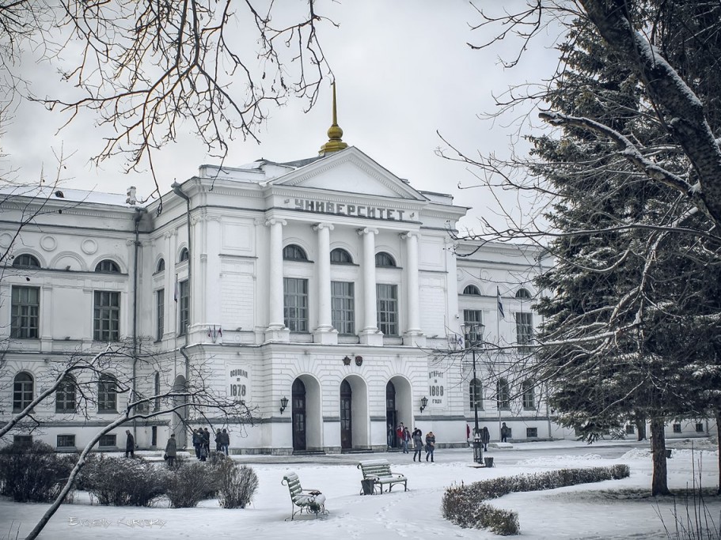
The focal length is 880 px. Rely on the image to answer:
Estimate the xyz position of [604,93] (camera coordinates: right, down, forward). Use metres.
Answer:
(4.13, -2.99, 14.87)

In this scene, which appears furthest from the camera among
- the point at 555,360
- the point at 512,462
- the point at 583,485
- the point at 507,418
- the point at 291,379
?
the point at 507,418

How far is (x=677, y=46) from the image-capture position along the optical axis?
1037cm

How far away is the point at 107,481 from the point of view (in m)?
17.4

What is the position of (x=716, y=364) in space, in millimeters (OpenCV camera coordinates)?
(6584, 1756, 16233)

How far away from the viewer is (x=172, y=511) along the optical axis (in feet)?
54.2

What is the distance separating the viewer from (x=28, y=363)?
43482 millimetres

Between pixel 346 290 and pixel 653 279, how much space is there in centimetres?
3483

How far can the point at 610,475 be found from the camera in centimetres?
2370

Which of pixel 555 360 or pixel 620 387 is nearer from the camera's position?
pixel 555 360

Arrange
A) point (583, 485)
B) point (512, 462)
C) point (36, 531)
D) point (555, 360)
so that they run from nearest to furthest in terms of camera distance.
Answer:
1. point (36, 531)
2. point (555, 360)
3. point (583, 485)
4. point (512, 462)

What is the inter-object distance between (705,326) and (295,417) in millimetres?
32016

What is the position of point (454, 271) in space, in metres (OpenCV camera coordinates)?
(5.24, 0.09, 48.72)

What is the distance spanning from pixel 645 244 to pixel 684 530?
156 inches

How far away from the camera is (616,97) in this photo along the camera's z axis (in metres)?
15.5

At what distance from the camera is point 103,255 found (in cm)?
4591

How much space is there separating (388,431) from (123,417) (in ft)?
123

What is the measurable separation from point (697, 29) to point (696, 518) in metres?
5.62

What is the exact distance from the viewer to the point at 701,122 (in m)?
7.03

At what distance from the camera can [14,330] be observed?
43353 mm

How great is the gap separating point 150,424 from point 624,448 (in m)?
24.2

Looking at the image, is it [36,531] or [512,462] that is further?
[512,462]

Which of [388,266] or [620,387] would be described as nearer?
[620,387]
